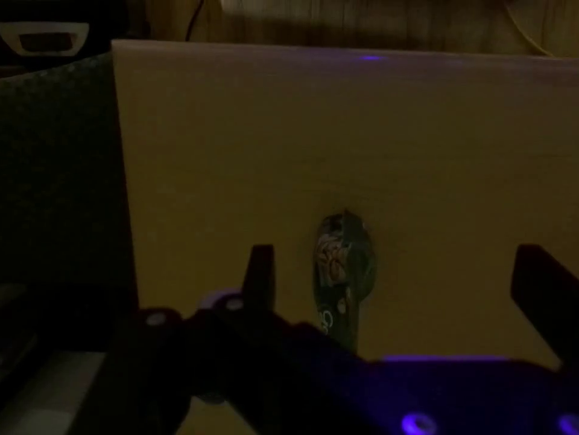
Check whether the distance from the camera to the counter at pixel (444,151) exceeds 20 centimeters. Return JSON.
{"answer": true}
For my depth test, please say which of pixel (351,328) and pixel (139,90) is the farther object. Return JSON.
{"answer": "pixel (139,90)"}
Report the depth difference of pixel (373,236) with respect to pixel (157,417). [centimetres] Return JSON.
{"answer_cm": 40.7}
Camera-to-pixel (362,120) range, in centimetres? Return JSON.
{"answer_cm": 45.3}
What is the depth value of pixel (286,79), in centimetres? Return JSON.
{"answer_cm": 44.8}
